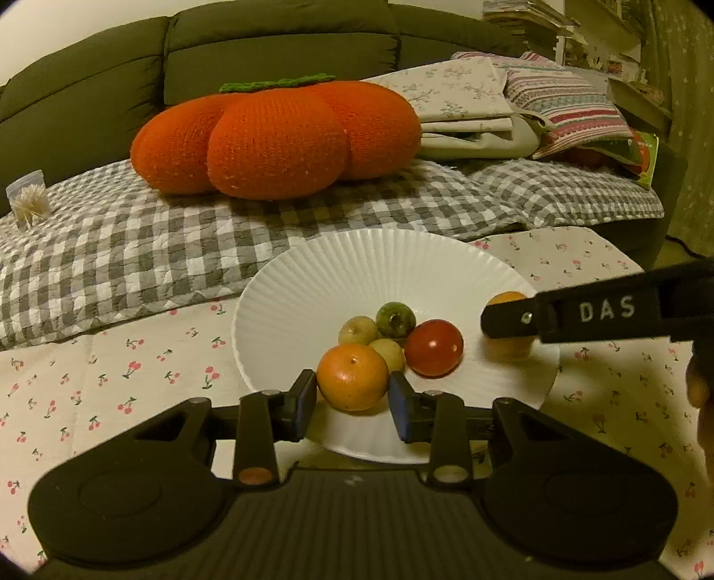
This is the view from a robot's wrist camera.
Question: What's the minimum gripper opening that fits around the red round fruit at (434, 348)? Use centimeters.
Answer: 3.7

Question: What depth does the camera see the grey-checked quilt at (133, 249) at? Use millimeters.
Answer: 251

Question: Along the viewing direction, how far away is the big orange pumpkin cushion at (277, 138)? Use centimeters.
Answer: 24.6

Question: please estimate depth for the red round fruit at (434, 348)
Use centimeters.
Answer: 19.2

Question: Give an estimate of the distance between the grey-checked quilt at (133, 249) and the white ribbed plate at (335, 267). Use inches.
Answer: 7.3

